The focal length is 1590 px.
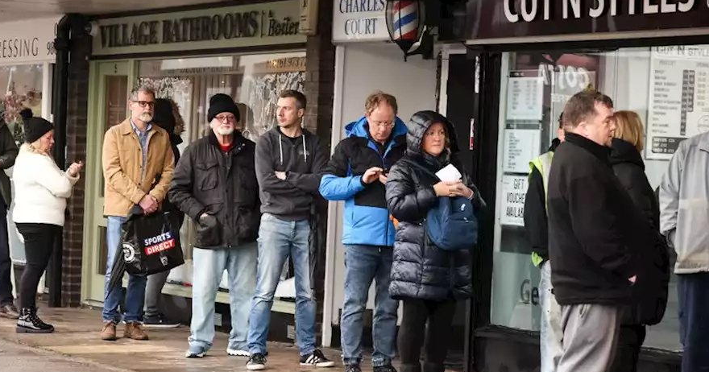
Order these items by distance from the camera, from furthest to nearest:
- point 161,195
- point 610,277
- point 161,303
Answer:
point 161,303 > point 161,195 > point 610,277

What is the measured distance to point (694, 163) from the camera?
8617mm

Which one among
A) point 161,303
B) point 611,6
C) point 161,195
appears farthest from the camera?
point 161,303

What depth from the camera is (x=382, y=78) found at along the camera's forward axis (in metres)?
12.1

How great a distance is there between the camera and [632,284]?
24.3 feet

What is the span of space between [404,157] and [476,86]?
5.48 ft

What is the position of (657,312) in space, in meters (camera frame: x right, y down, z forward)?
(1.62, 0.67, 8.57)

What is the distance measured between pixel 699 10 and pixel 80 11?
733 centimetres

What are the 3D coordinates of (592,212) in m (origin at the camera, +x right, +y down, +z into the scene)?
(1.07, 0.12, 7.21)

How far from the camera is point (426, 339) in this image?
9.40 m

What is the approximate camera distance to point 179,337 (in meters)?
12.6

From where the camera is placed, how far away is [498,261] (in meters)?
10.9

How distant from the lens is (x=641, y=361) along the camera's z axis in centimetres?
952

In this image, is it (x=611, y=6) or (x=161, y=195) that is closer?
(x=611, y=6)

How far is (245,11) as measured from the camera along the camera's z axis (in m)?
13.0

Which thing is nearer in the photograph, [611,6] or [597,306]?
[597,306]

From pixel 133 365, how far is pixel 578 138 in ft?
14.5

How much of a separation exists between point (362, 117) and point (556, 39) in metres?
1.83

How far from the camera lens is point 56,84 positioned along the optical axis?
1504cm

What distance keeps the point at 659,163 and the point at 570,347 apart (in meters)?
2.74

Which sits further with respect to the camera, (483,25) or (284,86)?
(284,86)

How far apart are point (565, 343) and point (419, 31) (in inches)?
158

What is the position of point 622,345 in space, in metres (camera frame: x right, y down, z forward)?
(1.46, 0.87, 8.74)
